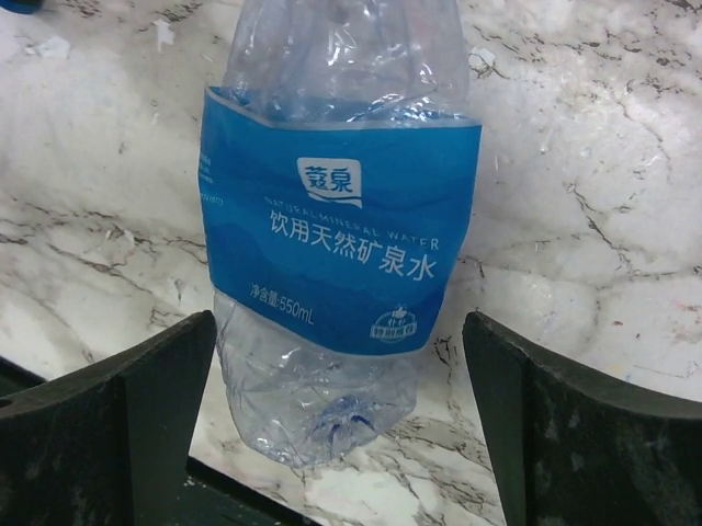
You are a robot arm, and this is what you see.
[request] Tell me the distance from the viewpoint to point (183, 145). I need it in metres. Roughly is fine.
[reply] 0.15 meters
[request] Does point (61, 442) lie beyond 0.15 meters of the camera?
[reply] Nope
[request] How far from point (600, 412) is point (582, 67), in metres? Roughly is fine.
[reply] 0.10 meters
